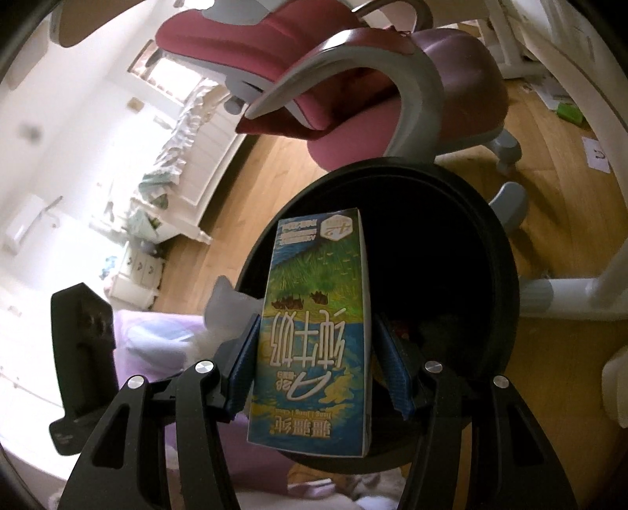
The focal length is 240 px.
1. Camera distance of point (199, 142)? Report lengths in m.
1.586 m
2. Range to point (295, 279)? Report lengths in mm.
126 mm
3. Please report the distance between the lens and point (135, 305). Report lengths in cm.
230.8 cm
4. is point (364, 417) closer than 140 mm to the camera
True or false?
True
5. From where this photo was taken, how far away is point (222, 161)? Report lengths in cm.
176.4 cm
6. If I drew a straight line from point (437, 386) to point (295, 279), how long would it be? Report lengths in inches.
3.3 in
